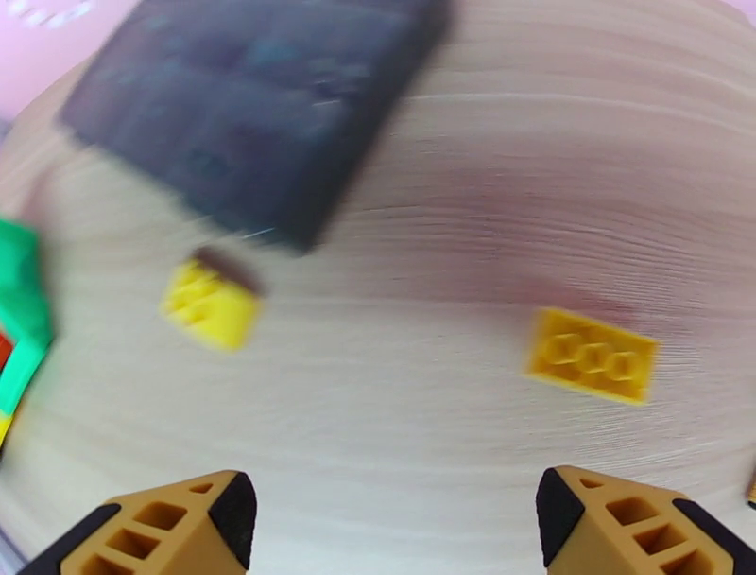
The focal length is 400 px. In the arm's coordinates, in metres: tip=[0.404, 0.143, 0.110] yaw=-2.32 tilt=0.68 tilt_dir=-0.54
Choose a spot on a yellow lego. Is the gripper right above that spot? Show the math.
Yellow lego: pixel (581, 354)
Where the gripper would land: (430, 433)
Offset right in the picture: about 0.071 m
Offset up in the picture: about 0.036 m
Picture right, in the arm's axes = (cos(yaw), sin(yaw)) = (cos(-2.32), sin(-2.32)) = (-0.681, -0.732)
Picture up, in the arm's axes = (-sin(yaw), cos(yaw)) = (0.732, -0.681)
Move = offset right * picture right + offset up * picture up = 0.071 * (-0.681, -0.732) + 0.036 * (0.732, -0.681) = (-0.022, -0.076) m
Goal = tip + move = (0.404, 0.143) + (-0.022, -0.076) = (0.382, 0.067) m
Distance to move = sqrt((-0.022)^2 + (-0.076)^2) = 0.079 m
Lined up (within 0.02 m)? 0.079 >= 0.02, so no
